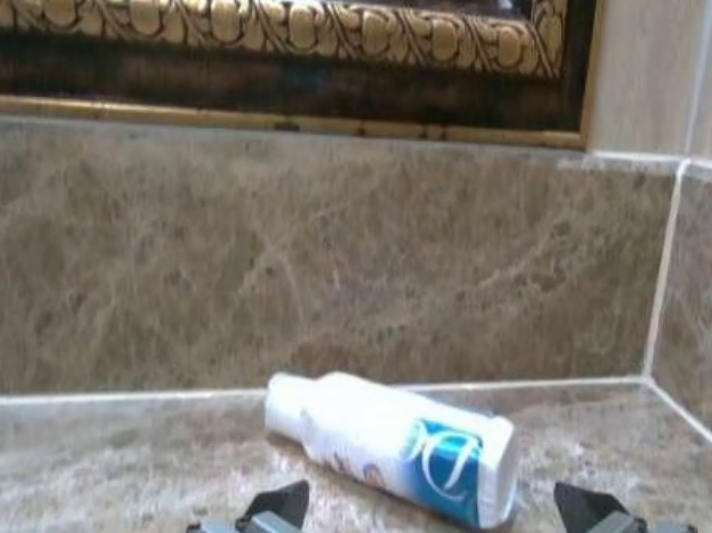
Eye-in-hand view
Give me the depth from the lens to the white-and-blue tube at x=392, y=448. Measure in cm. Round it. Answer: Its depth is about 24 cm.
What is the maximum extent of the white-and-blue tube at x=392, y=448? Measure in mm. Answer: around 139 mm
